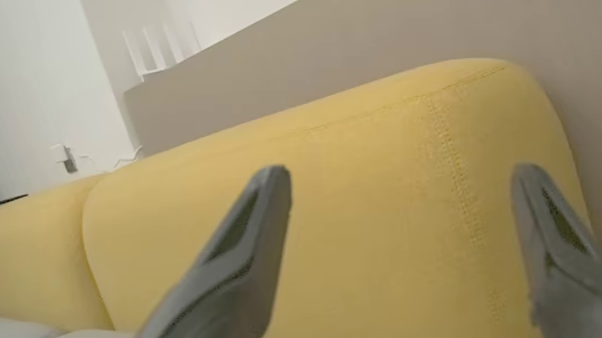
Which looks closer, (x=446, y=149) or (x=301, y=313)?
(x=446, y=149)

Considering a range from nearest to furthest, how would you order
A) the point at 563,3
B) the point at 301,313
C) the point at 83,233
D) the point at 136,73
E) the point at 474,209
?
1. the point at 474,209
2. the point at 563,3
3. the point at 301,313
4. the point at 83,233
5. the point at 136,73

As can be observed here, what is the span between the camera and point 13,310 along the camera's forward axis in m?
1.94

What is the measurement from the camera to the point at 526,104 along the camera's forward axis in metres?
0.71

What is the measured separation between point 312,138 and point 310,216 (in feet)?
0.35

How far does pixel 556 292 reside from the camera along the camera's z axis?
0.262 feet

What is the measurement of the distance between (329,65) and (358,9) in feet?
0.46

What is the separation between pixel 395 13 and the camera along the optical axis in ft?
3.15

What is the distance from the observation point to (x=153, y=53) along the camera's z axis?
1.79 meters

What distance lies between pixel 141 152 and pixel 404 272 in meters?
1.26

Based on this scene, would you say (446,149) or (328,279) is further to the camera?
(328,279)

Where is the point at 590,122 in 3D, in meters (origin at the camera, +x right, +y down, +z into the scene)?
(0.420, -0.066, 0.759)

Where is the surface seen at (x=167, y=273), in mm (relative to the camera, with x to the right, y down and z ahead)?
(-256, 204, 1167)

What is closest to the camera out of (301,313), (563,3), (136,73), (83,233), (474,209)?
(474,209)

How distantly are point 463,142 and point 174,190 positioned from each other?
626 mm

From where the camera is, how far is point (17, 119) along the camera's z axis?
239.7 centimetres

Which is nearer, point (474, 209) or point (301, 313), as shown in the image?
point (474, 209)

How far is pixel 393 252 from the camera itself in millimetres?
691

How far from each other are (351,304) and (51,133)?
1.75 metres

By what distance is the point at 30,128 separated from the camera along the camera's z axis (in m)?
2.32

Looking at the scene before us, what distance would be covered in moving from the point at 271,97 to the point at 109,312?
25.95 inches

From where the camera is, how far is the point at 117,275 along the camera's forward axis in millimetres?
1355

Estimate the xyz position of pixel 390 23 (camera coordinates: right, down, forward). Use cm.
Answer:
(15.8, -25.9, 97.3)
